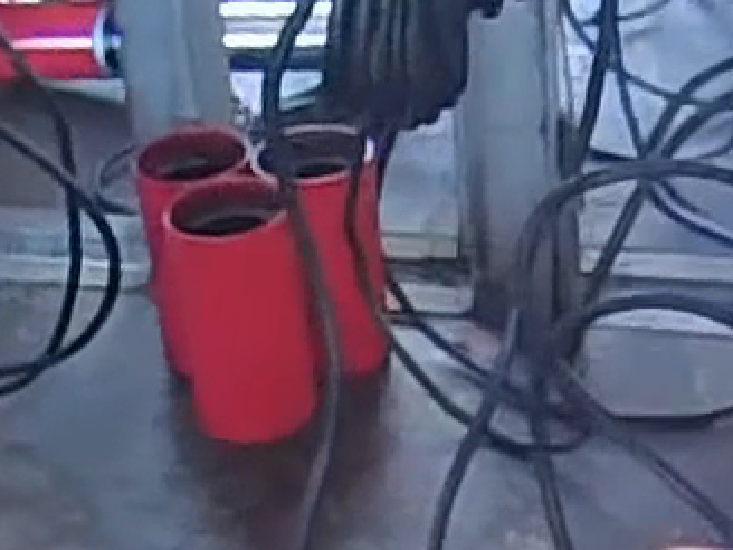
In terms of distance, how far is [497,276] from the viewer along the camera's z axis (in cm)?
107.7

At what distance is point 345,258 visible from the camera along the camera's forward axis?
980mm

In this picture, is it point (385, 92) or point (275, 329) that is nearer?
point (385, 92)

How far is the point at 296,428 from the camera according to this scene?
3.173ft

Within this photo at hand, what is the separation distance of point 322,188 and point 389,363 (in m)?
0.128

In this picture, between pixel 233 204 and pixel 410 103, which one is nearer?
pixel 410 103

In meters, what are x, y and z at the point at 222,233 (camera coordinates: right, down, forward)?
(-0.088, -0.025, 0.946)

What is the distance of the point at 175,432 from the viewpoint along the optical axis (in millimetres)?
993

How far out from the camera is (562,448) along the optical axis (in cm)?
92.8

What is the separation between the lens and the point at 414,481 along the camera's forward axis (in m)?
0.940

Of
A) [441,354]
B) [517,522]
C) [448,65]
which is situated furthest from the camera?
[441,354]

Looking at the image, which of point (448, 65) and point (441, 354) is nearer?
point (448, 65)

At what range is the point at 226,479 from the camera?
0.951 m

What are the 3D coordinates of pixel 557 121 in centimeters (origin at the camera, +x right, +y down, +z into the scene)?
(12.0, -9.6, 98.6)

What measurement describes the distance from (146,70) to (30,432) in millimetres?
260

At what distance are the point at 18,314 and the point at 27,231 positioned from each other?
0.153 metres

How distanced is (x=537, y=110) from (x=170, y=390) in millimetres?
297

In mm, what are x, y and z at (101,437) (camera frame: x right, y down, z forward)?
(-171, 104, 1008)

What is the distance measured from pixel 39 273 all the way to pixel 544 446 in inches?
17.85

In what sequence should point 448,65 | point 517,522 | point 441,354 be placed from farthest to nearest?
point 441,354, point 517,522, point 448,65

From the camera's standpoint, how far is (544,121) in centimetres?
98.3

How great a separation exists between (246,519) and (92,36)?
72.6 centimetres

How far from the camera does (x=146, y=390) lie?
1.036 m
